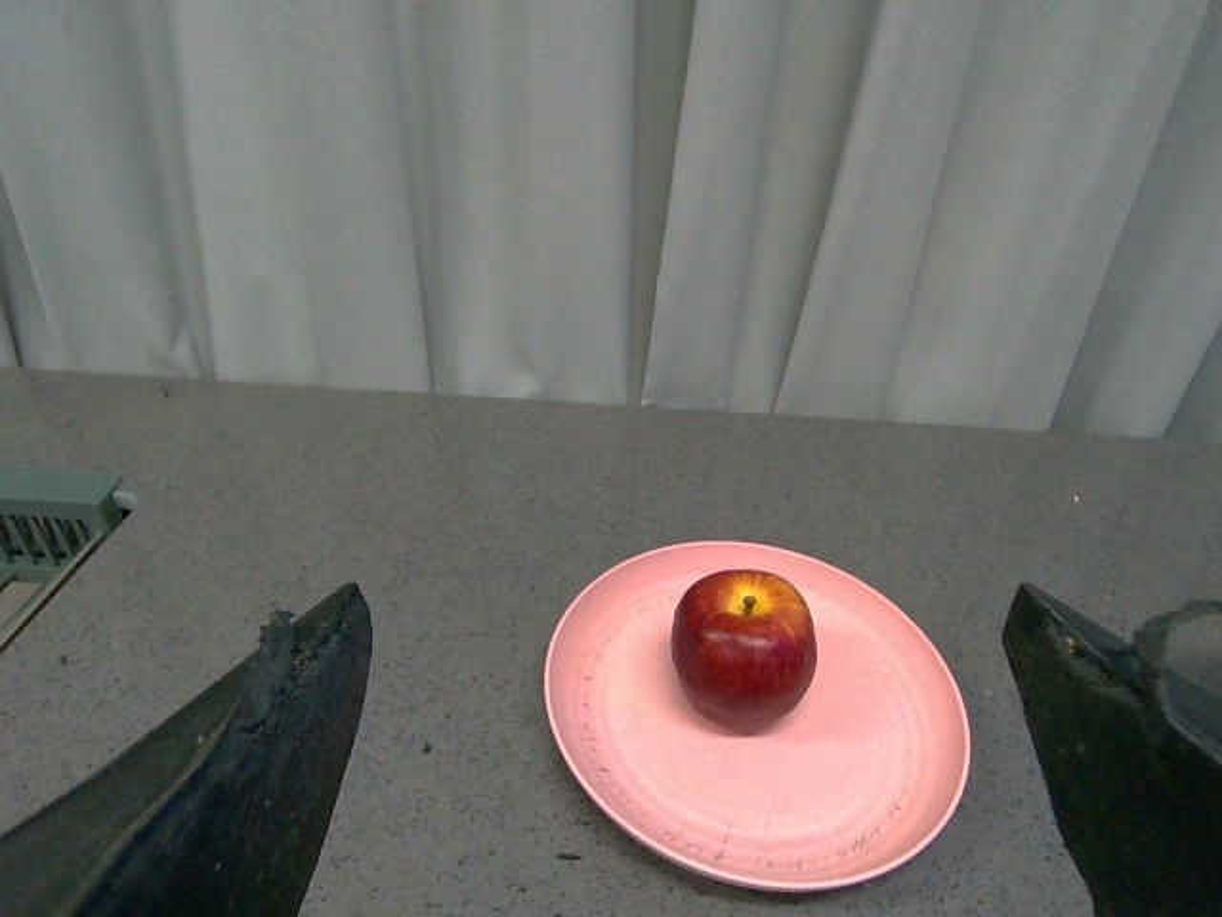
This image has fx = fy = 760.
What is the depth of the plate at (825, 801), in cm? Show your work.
Physical span ≈ 22.2 cm
Edge pixels: (561, 618), (951, 813)
Span in the image = √((951 - 561)² + (813 - 618)²) = 436 px
Distance = focal length · physical span / span in the image = 760 · 22.2 / 436 = 38.7 cm
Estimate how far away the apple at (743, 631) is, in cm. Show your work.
Physical span ≈ 8.4 cm
Edge pixels: (743, 570), (743, 732)
Span in the image = 732 - 570 = 162 px
Distance = focal length · physical span / span in the image = 760 · 8.4 / 162 = 39.4 cm
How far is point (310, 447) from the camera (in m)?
0.636
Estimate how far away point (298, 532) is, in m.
0.545
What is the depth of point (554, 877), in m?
0.347
